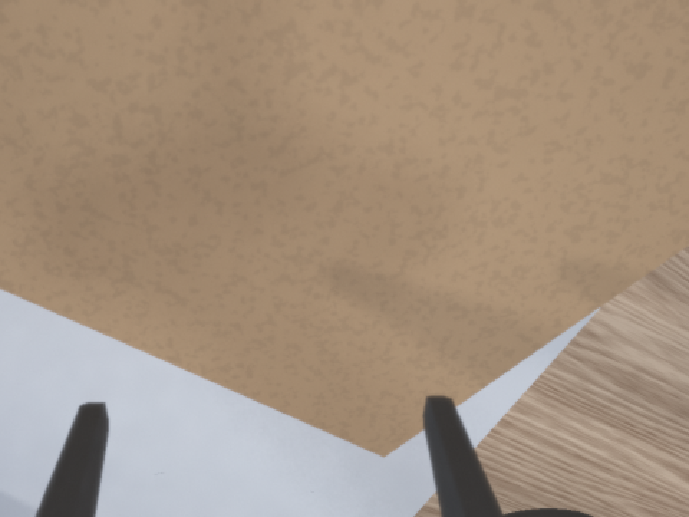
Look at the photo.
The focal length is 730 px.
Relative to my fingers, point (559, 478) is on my right.
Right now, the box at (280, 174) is 7.3cm from the gripper tips.
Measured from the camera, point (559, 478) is 33.7cm away.
